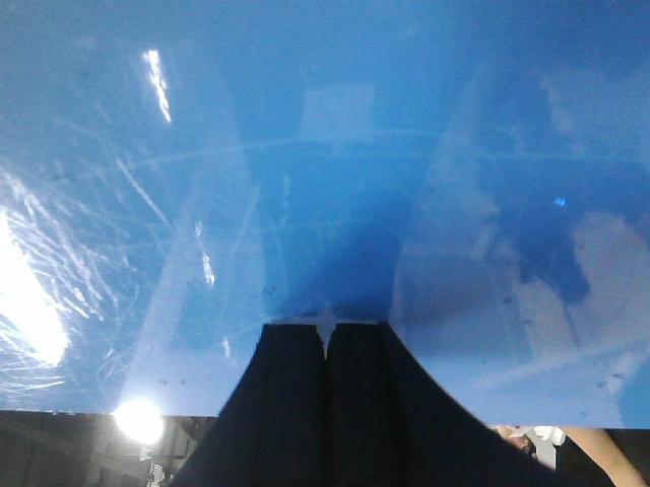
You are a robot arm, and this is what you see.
Input: the depth at the spot at (x=95, y=57)?
a) 65 mm
b) 100 mm
Output: a
Input: What's the depth of the spot at (x=515, y=142) in this frame?
a) 76 mm
b) 111 mm
Output: a
Input: The spot at (x=44, y=299): more than 200 mm from the lens or not?
a) Yes
b) No
Output: b
Input: The spot at (x=137, y=179) — depth?
a) 126 mm
b) 80 mm
Output: b
Input: Depth-wise, how much farther is the spot at (x=213, y=357) than the spot at (x=502, y=96)?
a) 215 mm
b) 113 mm
c) 60 mm
d) 31 mm
Output: c
